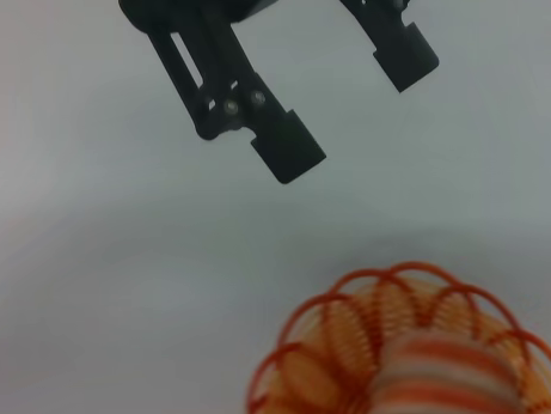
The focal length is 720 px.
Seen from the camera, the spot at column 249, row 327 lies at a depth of 0.335 m.
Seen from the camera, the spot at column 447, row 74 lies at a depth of 0.418 m.
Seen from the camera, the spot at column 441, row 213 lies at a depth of 0.368 m.
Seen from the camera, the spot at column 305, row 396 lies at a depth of 0.296 m.
